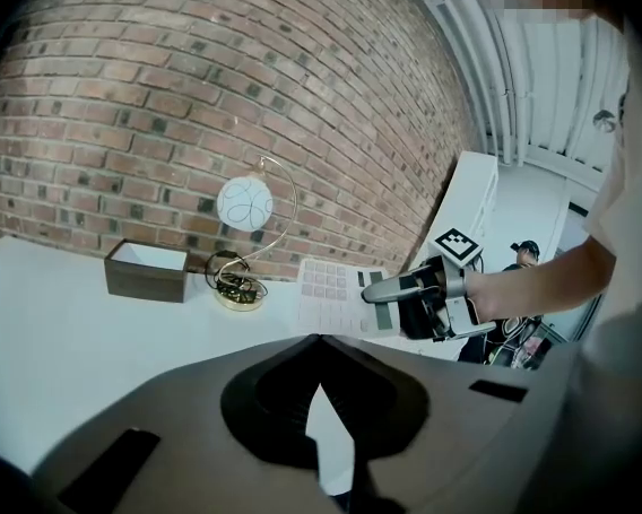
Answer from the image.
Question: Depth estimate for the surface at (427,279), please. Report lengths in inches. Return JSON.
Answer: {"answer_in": 8.2}

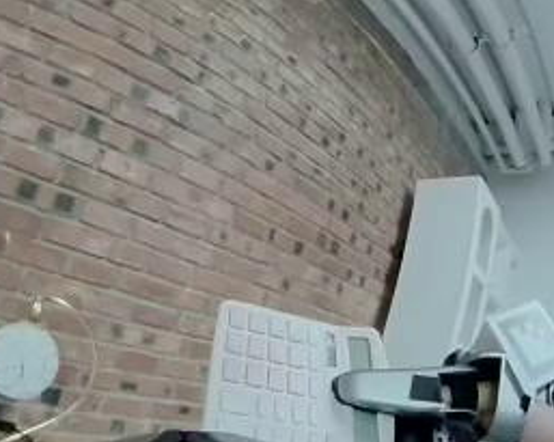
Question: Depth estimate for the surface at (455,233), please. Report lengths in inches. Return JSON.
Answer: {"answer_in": 47.2}

